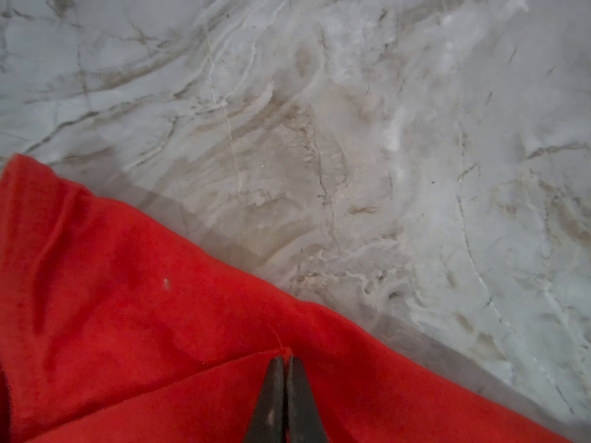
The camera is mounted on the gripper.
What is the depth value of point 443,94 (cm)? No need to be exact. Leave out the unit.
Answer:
13
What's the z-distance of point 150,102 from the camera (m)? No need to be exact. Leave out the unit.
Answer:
0.12
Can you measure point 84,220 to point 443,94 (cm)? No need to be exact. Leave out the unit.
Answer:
17
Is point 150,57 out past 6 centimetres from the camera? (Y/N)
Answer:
Y
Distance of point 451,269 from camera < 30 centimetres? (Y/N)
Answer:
Y
